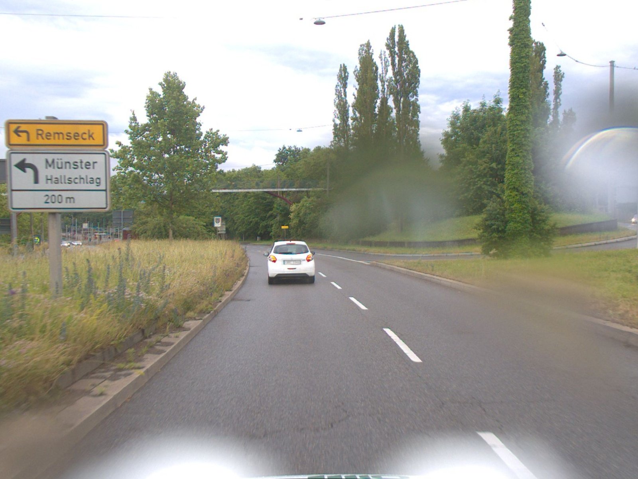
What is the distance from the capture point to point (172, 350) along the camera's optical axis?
28.4ft

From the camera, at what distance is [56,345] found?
6.17 meters

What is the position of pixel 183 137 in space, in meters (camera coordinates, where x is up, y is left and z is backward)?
(5.78, 8.04, -38.32)

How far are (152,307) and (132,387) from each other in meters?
3.48

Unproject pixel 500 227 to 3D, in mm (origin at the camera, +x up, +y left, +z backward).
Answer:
(531, -8319, -29434)

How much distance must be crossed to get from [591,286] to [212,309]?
9176mm

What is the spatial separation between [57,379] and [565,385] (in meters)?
5.07

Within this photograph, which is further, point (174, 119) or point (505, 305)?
point (174, 119)

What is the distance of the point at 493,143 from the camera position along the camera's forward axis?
51013 mm

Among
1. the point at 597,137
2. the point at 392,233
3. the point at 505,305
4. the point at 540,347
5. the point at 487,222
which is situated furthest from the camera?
the point at 597,137

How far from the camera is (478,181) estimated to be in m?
50.5

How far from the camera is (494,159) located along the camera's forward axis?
169ft

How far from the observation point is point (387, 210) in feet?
214

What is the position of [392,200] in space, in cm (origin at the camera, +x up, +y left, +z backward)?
(390, -760, -6690)

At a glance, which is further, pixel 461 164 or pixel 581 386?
pixel 461 164

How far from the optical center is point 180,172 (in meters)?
36.8

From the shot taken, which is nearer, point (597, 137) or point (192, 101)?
point (192, 101)

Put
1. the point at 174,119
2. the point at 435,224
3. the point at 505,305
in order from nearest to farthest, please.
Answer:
the point at 505,305
the point at 174,119
the point at 435,224

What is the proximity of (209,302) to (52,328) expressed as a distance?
7.68 metres

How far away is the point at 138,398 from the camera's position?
21.1 ft

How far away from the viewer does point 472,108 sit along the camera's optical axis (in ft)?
188

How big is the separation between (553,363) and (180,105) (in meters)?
32.7

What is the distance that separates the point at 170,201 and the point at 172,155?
10.7 feet
